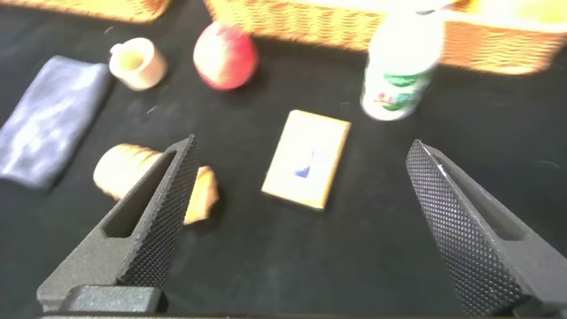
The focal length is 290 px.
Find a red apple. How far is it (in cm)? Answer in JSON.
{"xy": [225, 54], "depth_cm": 31.3}
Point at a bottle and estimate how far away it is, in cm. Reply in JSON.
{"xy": [406, 43], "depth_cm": 21.3}
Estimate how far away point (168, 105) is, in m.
0.376
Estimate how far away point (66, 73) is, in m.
0.422
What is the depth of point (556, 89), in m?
0.284
